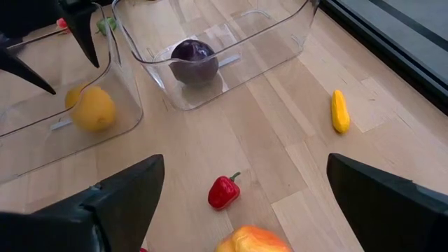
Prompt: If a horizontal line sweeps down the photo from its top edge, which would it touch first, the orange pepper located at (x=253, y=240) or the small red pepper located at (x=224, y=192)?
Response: the small red pepper

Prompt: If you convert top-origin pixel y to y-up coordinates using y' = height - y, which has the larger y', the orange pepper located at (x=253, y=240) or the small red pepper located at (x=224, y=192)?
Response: the small red pepper

